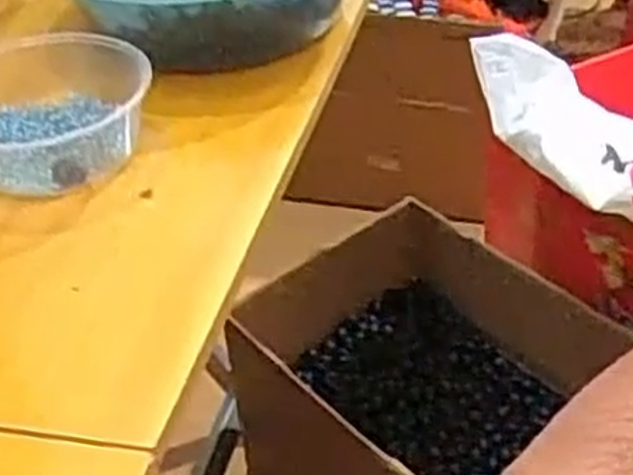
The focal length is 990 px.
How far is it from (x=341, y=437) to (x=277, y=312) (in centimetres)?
19.0

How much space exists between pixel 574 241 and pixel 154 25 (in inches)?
17.30

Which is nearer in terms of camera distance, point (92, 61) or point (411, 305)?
point (92, 61)

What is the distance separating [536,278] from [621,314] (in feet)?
0.330

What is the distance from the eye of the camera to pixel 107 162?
67.5 centimetres

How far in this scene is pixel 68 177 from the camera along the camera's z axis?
25.89 inches

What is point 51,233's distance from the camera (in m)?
0.617

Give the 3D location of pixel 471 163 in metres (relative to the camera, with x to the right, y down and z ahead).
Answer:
(0.213, -0.101, 1.340)

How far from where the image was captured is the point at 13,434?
497mm

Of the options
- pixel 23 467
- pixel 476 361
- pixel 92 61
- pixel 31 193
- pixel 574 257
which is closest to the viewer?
pixel 23 467

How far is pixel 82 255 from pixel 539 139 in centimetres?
41.3

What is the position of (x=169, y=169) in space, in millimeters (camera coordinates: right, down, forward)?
(-99, -46, 682)

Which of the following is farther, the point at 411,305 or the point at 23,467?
the point at 411,305

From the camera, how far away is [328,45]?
0.800 m

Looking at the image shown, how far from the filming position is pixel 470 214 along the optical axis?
4.579 ft

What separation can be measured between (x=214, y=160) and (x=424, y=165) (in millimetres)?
695

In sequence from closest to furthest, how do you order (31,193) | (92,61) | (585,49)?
(31,193), (92,61), (585,49)

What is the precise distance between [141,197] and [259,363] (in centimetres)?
25.2

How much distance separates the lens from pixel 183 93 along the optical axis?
0.724 m

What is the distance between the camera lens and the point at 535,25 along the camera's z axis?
131.0cm

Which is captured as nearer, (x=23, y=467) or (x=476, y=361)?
(x=23, y=467)

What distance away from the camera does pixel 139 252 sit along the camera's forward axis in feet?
2.039

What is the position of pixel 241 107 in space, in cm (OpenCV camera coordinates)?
(-5.4, -9.5, 72.6)
